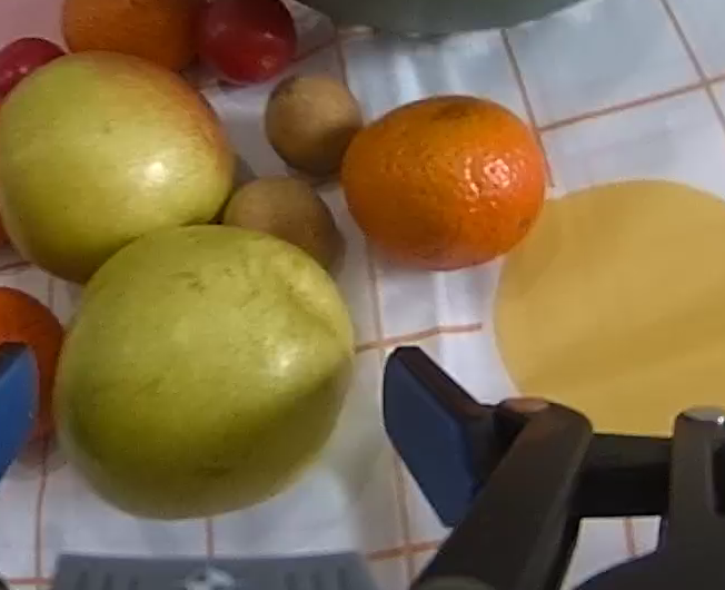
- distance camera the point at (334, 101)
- 8.2 inches
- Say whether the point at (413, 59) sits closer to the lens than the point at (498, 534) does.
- No
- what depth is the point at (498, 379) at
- 7.3 inches
